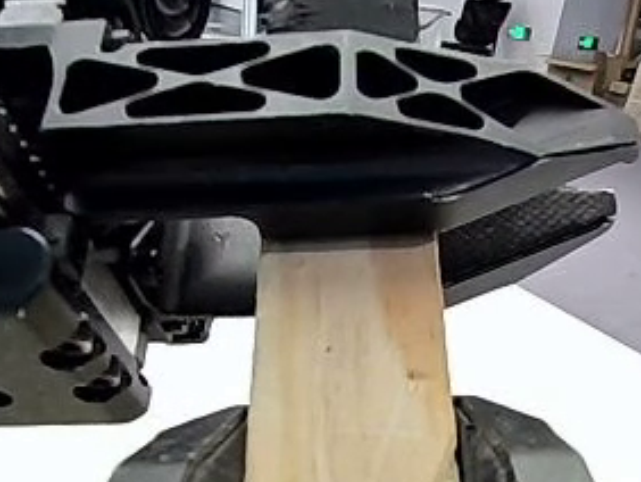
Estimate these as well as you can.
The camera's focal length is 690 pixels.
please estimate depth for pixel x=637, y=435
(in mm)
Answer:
407
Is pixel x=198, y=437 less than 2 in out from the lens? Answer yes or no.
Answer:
no
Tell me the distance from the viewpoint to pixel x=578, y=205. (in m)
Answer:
0.138
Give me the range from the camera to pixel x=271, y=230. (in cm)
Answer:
10.0
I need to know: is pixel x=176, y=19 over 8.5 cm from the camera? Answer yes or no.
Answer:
yes
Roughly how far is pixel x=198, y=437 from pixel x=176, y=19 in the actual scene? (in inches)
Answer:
5.3
